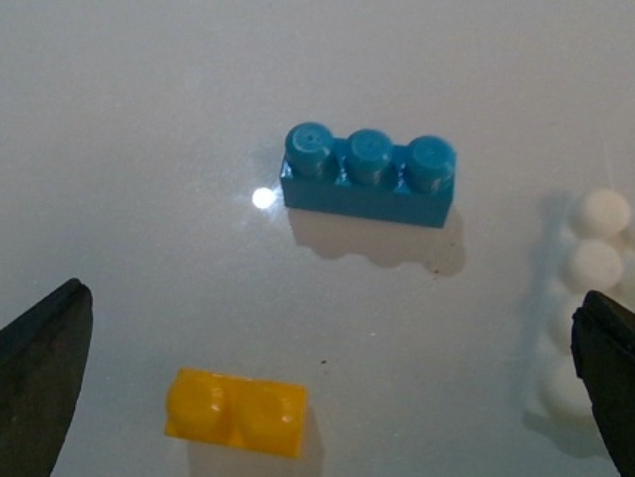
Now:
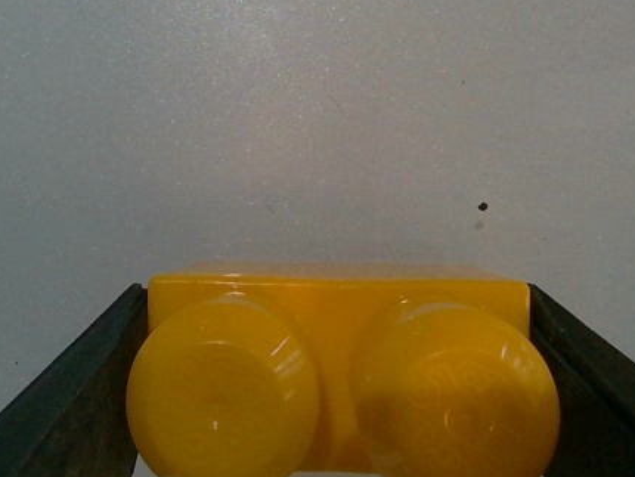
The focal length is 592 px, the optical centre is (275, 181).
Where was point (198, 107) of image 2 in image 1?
[209, 316]
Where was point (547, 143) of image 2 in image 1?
[355, 336]
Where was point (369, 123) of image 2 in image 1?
[281, 325]
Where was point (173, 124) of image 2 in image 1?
[198, 324]
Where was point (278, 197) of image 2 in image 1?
[240, 356]
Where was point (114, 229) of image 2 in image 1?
[169, 369]
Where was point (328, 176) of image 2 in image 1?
[262, 348]
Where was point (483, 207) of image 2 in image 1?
[324, 362]
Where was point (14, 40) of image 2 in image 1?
[134, 285]
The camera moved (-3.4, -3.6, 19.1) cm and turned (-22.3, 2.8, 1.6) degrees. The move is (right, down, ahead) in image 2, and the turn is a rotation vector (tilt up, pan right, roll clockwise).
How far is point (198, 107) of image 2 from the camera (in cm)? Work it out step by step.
In image 1: (209, 316)
Lens distortion: small
Corrected for the turn = (209, 316) rotated by (22.3, -2.8, -1.6) degrees = (181, 85)
Disparity in y = 85 − 107 = -22 px
Pixels from centre = 85 − 181 = -96 px
Depth = (focal length × move down − pixels from centre × move ahead) ÷ disparity = (592 × (-3.6) − (-96) × 19.1) ÷ (-22) = (-2131.2 − (-1833.6)) ÷ (-22) = -297.6 ÷ (-22) = 13.5 cm
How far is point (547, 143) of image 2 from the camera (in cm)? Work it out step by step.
In image 1: (355, 336)
Lens distortion: small
Corrected for the turn = (355, 336) rotated by (22.3, -2.8, -1.6) degrees = (325, 100)
Disparity in x = 325 − 547 = -222 px
Pixels from centre = 325 − 275 = 50 px
Depth = (focal length × move right − pixels from centre × move ahead) ÷ disparity = (592 × (-3.4) − 50 × 19.1) ÷ (-222) = (-2012.8 − 955) ÷ (-222) = -2967.8 ÷ (-222) = 13.4 cm
